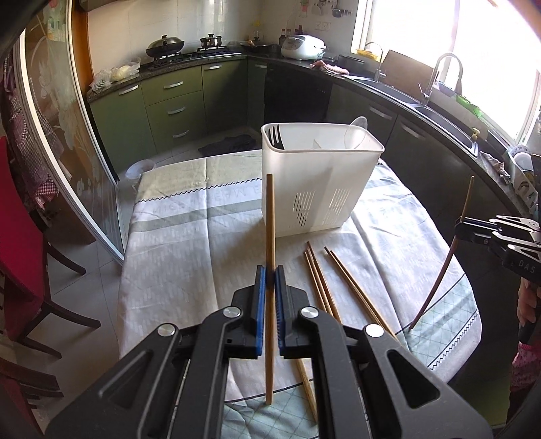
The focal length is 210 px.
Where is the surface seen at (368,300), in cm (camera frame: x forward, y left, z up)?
(25.1, -13.8, -11.0)

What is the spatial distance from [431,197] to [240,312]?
99.3 cm

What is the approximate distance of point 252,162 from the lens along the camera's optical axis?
0.429 m

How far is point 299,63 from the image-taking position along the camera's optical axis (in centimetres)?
101.8

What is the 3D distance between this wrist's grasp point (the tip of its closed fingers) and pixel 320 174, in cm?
13.7

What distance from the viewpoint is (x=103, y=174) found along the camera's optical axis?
1060mm

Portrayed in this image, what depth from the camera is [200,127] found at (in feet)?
5.152

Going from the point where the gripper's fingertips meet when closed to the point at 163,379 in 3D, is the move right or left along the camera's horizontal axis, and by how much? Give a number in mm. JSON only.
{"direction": "left", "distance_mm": 33}

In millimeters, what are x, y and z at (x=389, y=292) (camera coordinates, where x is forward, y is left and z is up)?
(261, -180, -106)

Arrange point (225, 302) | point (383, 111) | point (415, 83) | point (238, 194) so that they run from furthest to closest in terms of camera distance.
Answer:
point (415, 83)
point (383, 111)
point (238, 194)
point (225, 302)

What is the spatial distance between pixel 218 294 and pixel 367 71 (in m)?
1.631

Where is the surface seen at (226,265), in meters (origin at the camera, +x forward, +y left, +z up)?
(0.281, 0.060, -0.061)

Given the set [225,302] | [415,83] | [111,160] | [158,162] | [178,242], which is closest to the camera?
[225,302]

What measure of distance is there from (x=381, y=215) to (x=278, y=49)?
5.754 feet

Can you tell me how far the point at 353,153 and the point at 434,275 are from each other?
10.95 inches

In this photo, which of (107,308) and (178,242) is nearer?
(178,242)

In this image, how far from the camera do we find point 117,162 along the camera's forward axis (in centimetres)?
129.0

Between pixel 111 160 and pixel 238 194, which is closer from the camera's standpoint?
pixel 238 194

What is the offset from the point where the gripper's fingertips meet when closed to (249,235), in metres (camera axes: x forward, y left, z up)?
(0.184, 0.030, 0.013)

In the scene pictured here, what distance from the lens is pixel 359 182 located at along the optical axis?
0.810 ft

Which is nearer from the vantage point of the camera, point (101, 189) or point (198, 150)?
point (101, 189)

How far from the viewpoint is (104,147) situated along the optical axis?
1.123 meters

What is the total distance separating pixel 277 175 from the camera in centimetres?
21.3

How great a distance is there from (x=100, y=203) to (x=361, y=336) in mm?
1239

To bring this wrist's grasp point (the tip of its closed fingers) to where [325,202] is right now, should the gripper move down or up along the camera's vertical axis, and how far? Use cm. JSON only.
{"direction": "up", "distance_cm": 6.0}

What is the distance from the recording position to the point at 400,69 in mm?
864

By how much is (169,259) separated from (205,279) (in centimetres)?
6.6
